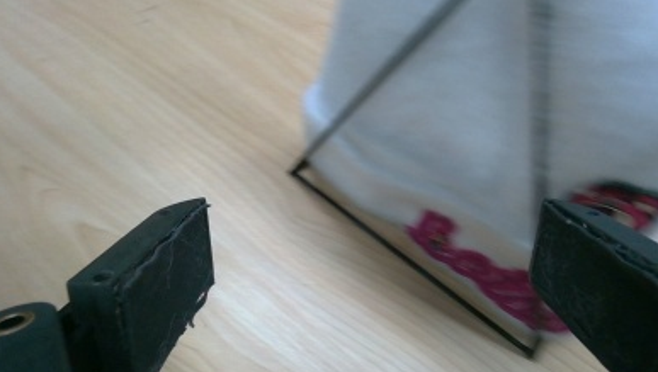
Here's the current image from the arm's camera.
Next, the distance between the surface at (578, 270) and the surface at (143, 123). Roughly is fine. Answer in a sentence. The 3D distance between the surface at (578, 270) and the surface at (143, 123) comes to 0.30 metres.
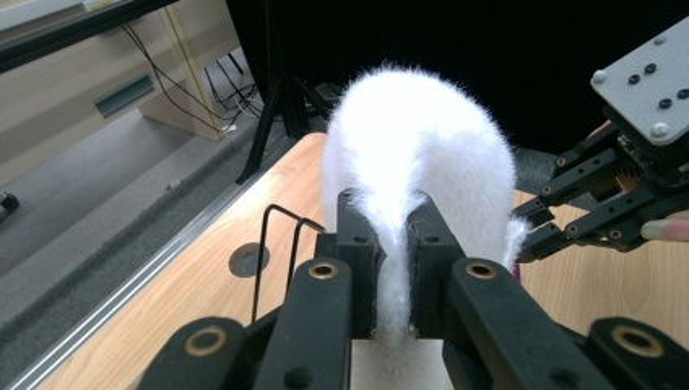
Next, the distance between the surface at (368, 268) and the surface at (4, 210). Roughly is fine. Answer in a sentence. The 3D distance between the surface at (368, 268) and the surface at (4, 210) comes to 1.85 metres.
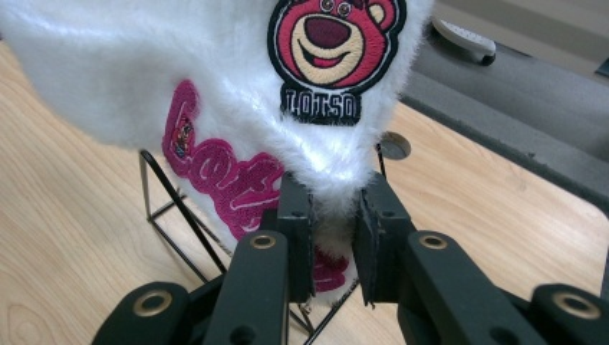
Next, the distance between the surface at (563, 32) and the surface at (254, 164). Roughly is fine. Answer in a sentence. The 3D distance between the surface at (563, 32) and the surface at (254, 164) comes to 1.32 metres.
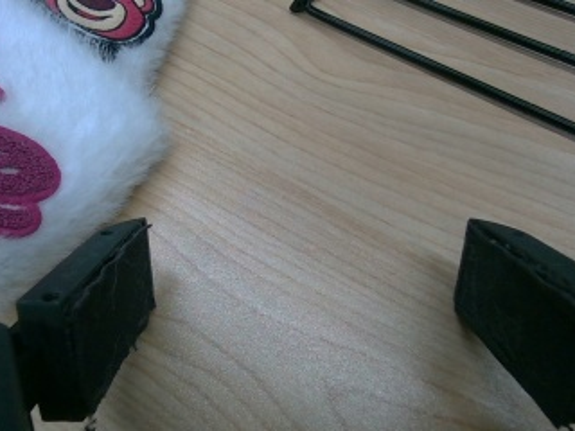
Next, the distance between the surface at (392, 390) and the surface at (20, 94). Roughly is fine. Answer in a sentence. The 3D distance between the surface at (392, 390) and the surface at (20, 94) comes to 0.14 metres.
